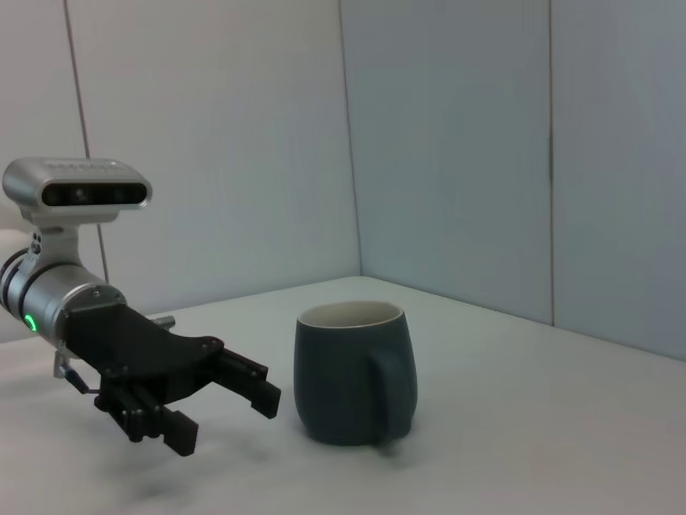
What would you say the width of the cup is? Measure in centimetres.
8.7
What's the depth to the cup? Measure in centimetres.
44.2
